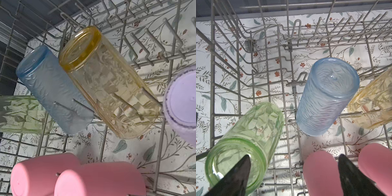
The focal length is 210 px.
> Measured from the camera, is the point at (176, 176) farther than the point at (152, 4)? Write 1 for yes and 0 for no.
0
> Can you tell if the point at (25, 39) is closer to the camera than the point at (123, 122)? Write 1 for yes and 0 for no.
0
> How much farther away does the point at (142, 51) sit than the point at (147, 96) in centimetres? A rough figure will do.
14 centimeters.
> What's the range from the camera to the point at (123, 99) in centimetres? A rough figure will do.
27 centimeters.
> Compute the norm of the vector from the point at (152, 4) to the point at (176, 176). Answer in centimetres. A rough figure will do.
31 centimeters.
